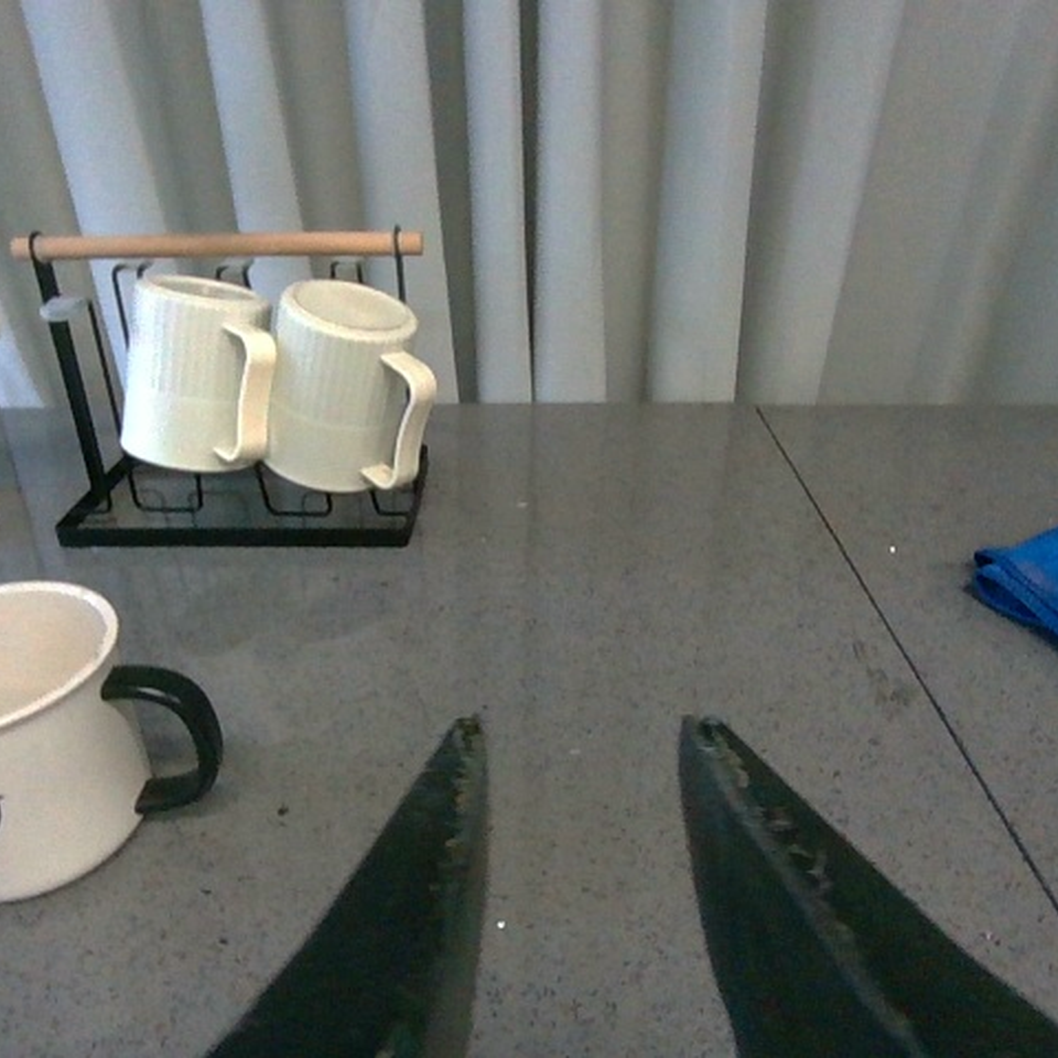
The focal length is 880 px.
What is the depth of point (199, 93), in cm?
62.0
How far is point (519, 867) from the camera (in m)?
0.319
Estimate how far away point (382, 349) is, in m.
0.439
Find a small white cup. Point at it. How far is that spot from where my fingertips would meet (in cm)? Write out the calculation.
Where the fingertips would meet: at (550, 737), depth ~ 10.0 cm
Small white cup: at (203, 347), depth ~ 44.4 cm
Forward = object depth - fingertip depth = 44.4 - 10.0 = 34.4 cm
Right of the fingertips ~ -14.9 cm
Down from the fingertips ~ -12.0 cm
Straight-line distance = sqrt(forward**2 + right**2 + down**2) = sqrt(34.4**2 + (-14.9)**2 + (-12.0)**2) = 39.4 cm
